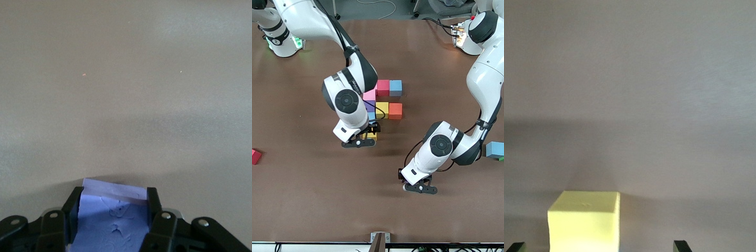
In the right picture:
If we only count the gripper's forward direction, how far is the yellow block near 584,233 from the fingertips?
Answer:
2.2 inches
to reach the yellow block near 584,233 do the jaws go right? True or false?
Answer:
false
